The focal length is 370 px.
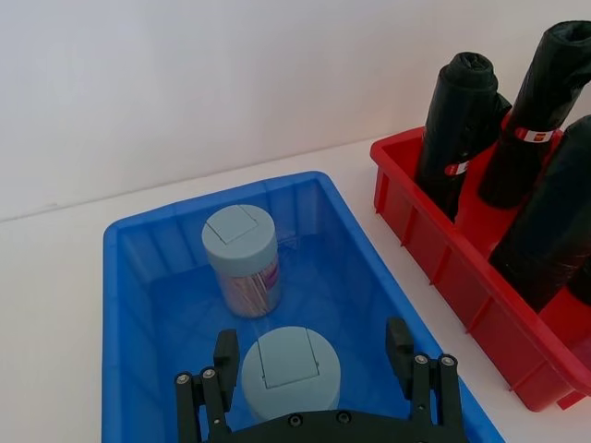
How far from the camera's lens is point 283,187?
11.49 inches

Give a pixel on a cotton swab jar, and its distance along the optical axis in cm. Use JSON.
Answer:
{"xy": [288, 372], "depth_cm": 17.3}

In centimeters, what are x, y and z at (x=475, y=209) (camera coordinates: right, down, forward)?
(17.9, -0.8, 36.4)

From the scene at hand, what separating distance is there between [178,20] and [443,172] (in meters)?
0.246

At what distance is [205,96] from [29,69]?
139 mm

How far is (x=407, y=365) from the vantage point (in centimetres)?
15.3

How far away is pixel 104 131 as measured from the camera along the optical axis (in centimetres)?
33.9

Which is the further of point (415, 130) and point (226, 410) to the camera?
point (415, 130)

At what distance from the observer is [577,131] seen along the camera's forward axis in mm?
174

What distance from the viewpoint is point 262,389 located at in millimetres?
171

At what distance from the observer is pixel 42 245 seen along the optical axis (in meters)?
0.345

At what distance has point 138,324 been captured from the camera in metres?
0.242

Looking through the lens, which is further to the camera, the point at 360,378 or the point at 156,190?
the point at 156,190

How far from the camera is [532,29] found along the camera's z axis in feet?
1.398

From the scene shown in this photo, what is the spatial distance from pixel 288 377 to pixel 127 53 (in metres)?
0.285

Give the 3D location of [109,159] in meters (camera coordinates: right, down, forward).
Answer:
(-0.186, -0.057, 0.359)

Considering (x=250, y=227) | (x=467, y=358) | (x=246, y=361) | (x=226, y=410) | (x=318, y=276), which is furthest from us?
(x=318, y=276)

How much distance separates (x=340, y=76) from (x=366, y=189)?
12.3 cm

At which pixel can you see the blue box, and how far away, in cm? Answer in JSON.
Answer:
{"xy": [176, 315], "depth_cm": 28.7}
